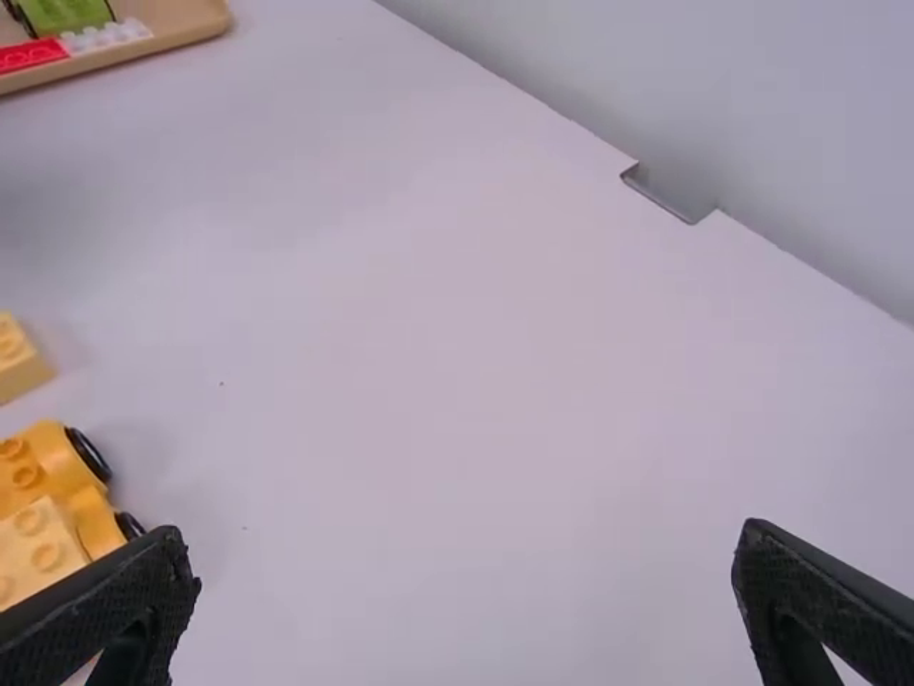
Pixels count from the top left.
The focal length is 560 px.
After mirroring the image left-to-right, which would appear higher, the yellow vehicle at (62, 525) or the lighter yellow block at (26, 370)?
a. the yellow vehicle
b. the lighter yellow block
b
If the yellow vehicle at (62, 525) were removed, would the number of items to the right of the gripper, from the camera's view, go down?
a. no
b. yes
a
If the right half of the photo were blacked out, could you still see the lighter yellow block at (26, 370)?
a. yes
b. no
a
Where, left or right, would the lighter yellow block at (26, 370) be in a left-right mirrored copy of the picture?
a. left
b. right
b
